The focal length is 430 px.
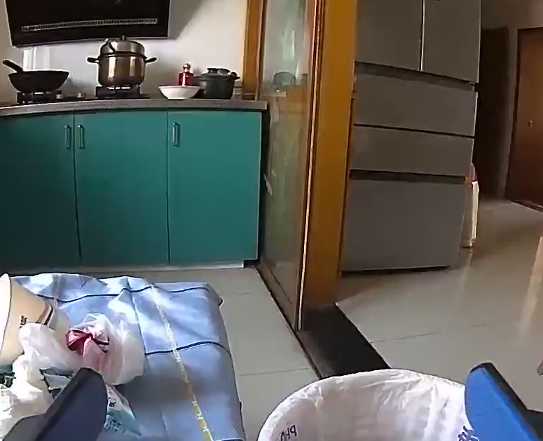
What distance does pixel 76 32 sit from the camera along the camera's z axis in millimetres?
1989

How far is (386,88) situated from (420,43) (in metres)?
0.29

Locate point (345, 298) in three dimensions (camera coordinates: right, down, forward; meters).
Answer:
(0.315, 0.332, 1.812)

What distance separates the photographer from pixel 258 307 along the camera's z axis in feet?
5.54

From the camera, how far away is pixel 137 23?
2.06 metres

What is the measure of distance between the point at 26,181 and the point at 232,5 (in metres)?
1.44

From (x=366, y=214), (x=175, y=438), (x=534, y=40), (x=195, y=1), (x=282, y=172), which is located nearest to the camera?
(x=175, y=438)

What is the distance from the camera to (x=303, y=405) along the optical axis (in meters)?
0.41

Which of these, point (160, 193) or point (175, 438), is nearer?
point (175, 438)

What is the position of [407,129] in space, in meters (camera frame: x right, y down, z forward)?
(0.626, -0.429, 1.909)

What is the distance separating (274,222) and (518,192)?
3932 millimetres

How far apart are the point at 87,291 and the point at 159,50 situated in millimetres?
1933

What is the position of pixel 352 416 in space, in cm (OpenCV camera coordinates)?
(9.1, 22.4, 45.2)

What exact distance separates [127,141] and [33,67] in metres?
0.87

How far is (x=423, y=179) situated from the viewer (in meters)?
1.99

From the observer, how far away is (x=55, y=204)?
1773 mm

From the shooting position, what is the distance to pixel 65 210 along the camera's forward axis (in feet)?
5.88

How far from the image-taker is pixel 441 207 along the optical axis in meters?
2.06

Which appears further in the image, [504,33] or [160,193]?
[504,33]

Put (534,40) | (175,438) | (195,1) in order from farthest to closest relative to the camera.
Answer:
(534,40)
(195,1)
(175,438)

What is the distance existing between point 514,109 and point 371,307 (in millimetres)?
3798

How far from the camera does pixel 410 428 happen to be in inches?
17.87

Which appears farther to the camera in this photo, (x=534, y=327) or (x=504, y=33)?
(x=504, y=33)
